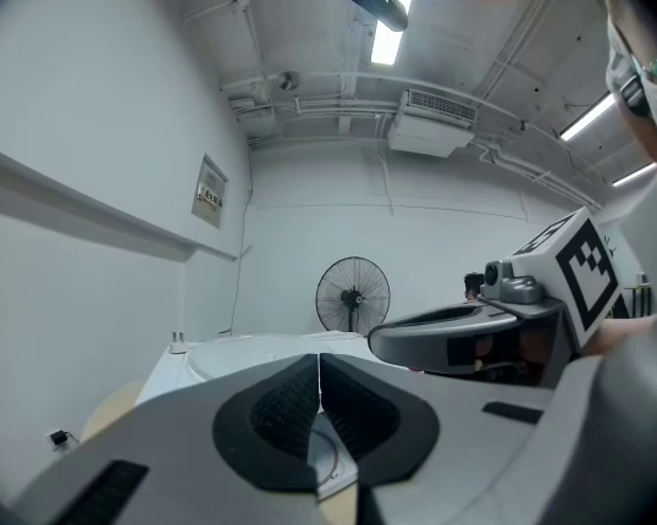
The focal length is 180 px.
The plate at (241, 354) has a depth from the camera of 30 cm.
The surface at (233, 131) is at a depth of 160 cm.
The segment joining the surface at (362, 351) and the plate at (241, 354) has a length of 24 cm.
